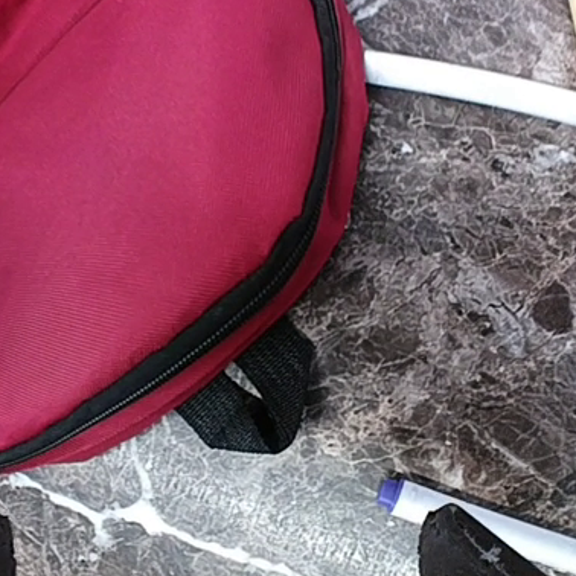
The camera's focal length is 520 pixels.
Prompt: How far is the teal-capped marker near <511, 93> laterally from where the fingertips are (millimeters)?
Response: Right by 106 mm.

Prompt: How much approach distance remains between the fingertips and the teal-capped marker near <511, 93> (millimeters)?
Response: Approx. 110 mm.

